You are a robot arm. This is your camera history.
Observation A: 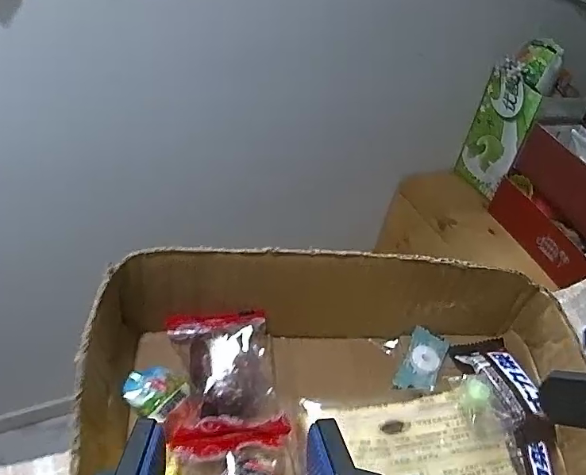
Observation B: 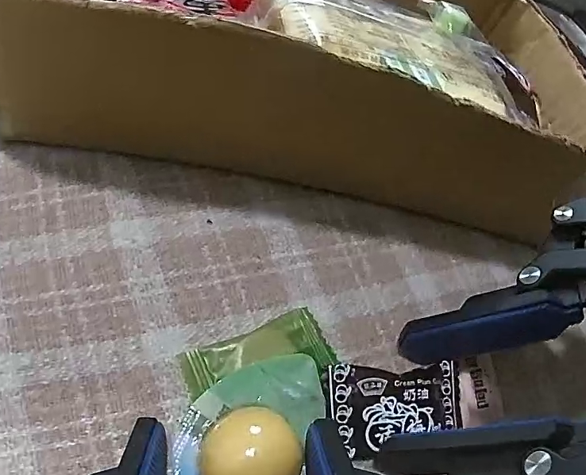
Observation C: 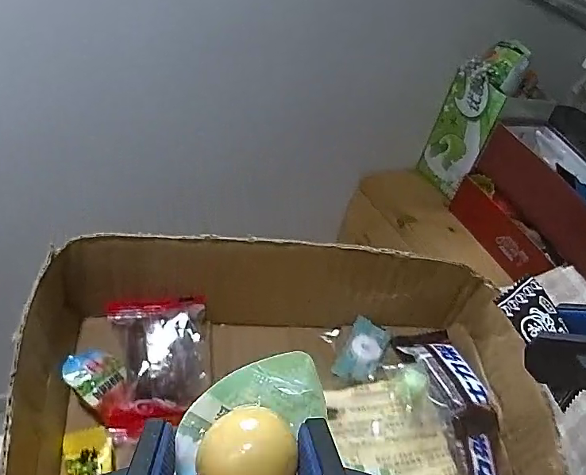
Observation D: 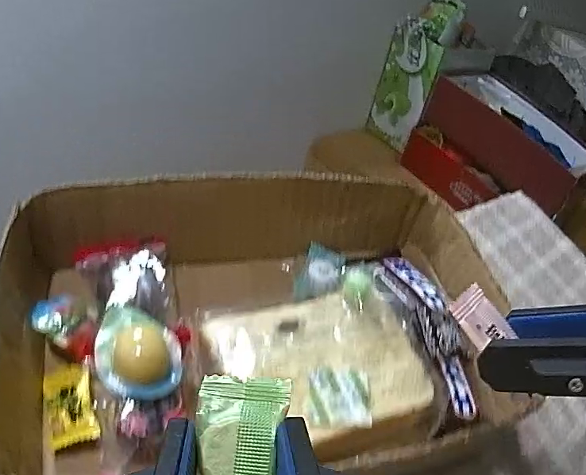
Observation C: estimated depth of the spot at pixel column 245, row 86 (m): 0.634
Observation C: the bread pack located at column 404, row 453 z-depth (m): 0.212
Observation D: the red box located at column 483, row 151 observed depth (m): 0.802
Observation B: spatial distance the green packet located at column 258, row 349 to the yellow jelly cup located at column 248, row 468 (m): 0.038
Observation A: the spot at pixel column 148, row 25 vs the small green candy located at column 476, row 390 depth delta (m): 0.253
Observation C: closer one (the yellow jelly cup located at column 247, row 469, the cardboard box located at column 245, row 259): yellow jelly cup
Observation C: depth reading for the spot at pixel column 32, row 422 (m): 0.179
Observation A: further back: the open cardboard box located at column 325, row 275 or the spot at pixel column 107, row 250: spot at pixel column 107, row 250
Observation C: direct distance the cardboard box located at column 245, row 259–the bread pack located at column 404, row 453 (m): 0.130
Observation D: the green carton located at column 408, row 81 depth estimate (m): 0.867
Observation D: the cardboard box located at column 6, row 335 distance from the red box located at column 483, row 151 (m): 0.791
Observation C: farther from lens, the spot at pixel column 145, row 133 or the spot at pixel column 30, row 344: spot at pixel column 145, row 133
